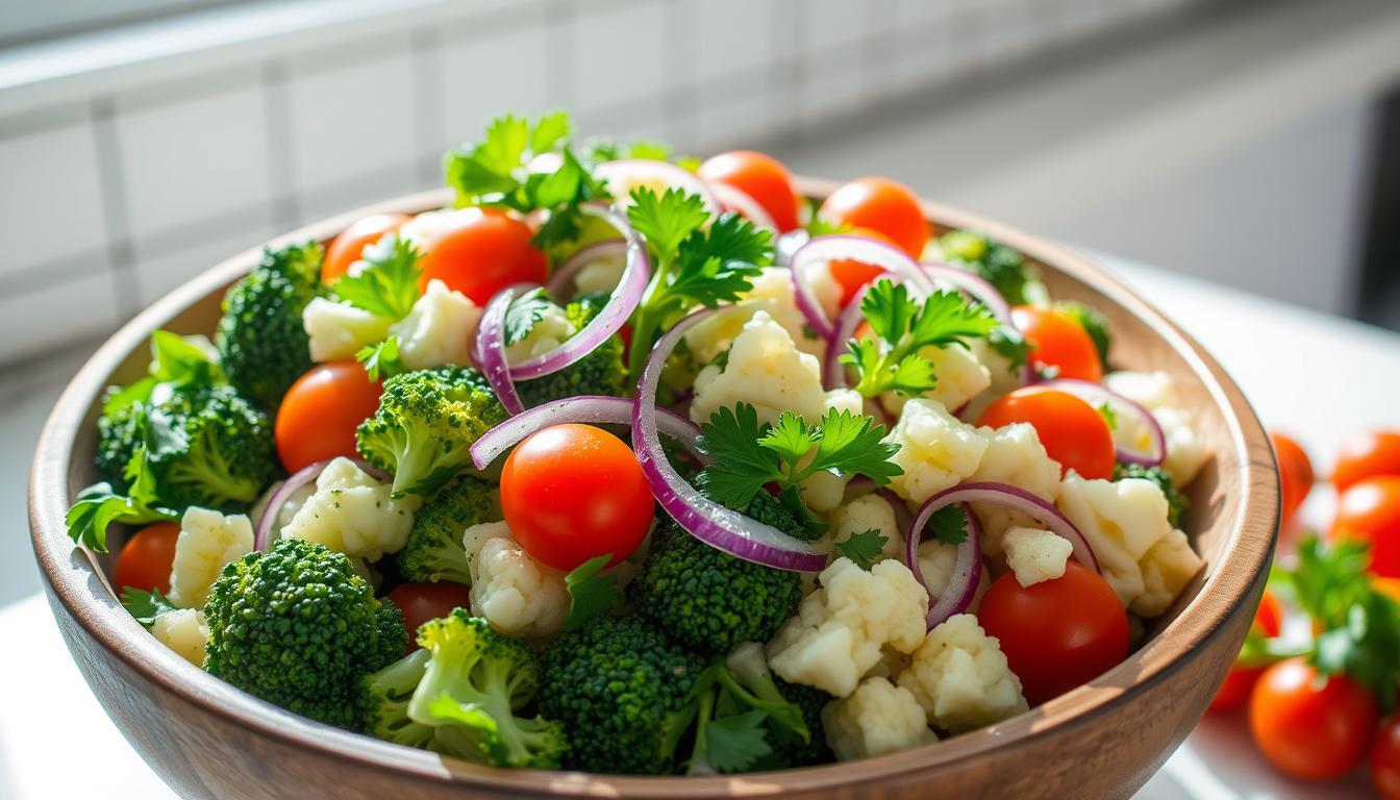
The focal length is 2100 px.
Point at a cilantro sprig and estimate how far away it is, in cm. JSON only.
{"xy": [789, 455], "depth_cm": 40.6}
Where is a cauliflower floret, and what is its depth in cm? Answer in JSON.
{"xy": [850, 625], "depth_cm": 38.9}
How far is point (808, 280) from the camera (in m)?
0.469
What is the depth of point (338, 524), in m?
0.411
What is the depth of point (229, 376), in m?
0.477
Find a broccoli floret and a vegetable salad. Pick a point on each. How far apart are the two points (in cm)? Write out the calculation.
Broccoli floret: at (298, 630), depth: about 38.3 cm
Vegetable salad: at (647, 475), depth: about 40.7 cm
Difference across the image: about 6.9 cm
Depth difference = 40.7 - 38.3 = 2.4 cm
Straight-line distance = sqrt(difference across the image^2 + depth difference^2) = sqrt(6.9^2 + 2.4^2) = 7.3 cm
